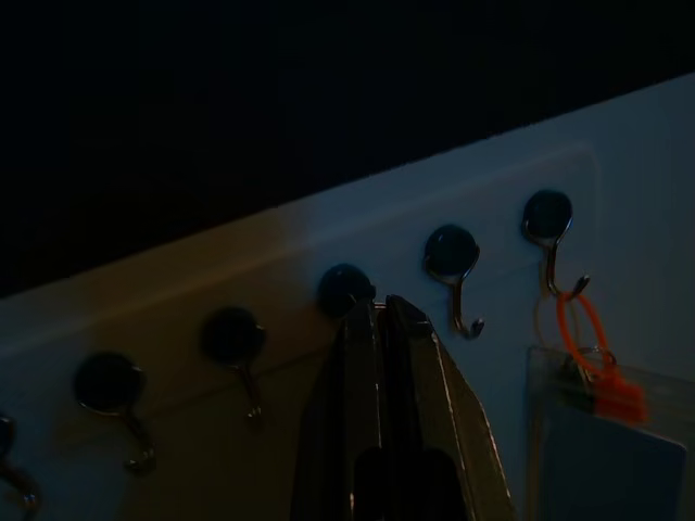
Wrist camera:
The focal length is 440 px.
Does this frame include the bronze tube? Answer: no
Find the real distance, not the image one, between the spot at 302,455 and the spot at 340,210. (Unit: inches) Answer: Roughly 3.1 inches in a straight line.
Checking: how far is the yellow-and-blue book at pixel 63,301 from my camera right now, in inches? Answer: I don't see any yellow-and-blue book in this image.
Point to any dark hooks, then give the depth in inches. Answer: 344,289, 5.0 inches
